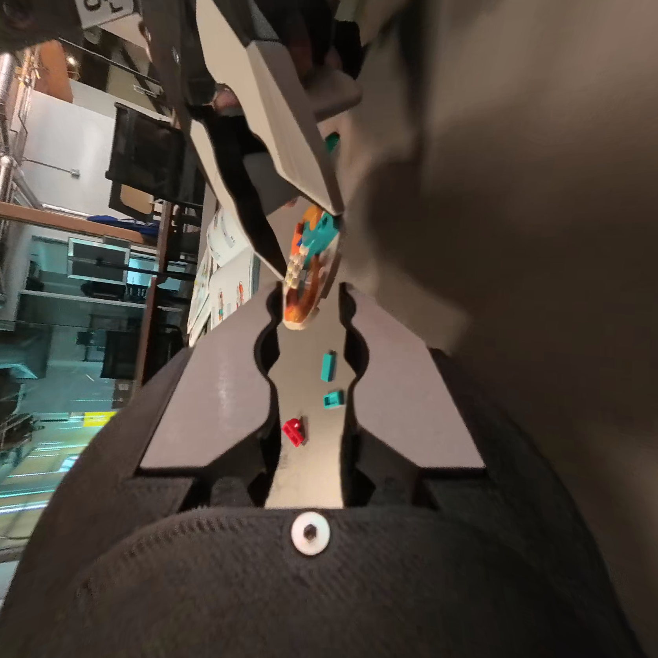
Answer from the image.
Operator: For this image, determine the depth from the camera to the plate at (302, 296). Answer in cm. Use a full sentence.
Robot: The depth of the plate at (302, 296) is 13.1 centimeters.
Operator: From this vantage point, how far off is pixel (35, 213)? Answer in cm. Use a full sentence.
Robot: Looking through the camera, pixel (35, 213) is about 390.4 centimeters away.
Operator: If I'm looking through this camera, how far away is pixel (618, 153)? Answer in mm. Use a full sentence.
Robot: The z-distance from the camera to pixel (618, 153) is 85 millimeters.
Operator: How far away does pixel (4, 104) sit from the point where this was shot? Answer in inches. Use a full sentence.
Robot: Seen from the camera, pixel (4, 104) lies at a depth of 160.7 inches.
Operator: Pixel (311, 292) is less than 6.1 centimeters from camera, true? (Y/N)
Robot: N
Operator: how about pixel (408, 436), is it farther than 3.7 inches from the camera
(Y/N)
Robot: N
